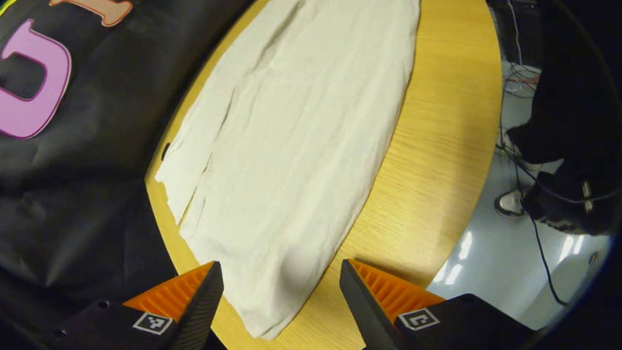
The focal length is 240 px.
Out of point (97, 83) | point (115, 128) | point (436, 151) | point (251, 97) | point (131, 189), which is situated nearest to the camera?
point (436, 151)

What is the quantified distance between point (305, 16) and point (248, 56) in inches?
4.92

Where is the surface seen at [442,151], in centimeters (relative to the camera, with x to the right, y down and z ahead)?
(8.6, -1.6, 13.2)

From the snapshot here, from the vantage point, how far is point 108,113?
0.432 metres

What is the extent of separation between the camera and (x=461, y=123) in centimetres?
12.7

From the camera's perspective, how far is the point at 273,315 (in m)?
0.161

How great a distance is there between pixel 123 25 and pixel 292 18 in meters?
0.539

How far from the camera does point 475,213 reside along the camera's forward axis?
4.29 inches

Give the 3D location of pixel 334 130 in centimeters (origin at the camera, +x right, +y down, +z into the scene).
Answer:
(2.0, -4.1, 18.6)

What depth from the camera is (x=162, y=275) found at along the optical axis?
0.627m

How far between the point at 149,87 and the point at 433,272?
0.768 meters

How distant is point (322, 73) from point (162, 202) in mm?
440

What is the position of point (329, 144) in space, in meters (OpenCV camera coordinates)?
(0.015, -0.028, 0.185)

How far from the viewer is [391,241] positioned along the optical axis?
13.6cm

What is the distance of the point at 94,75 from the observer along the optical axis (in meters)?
0.355

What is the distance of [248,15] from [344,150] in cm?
77.5

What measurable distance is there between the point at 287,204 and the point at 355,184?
0.208 feet

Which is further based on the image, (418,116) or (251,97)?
(251,97)

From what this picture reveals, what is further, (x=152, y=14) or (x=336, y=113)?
(x=152, y=14)

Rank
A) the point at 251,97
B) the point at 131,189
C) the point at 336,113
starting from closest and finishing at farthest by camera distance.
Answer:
the point at 336,113, the point at 251,97, the point at 131,189

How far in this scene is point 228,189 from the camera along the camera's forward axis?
0.257m

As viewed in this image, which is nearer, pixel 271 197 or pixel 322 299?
pixel 322 299

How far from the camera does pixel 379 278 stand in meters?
0.111
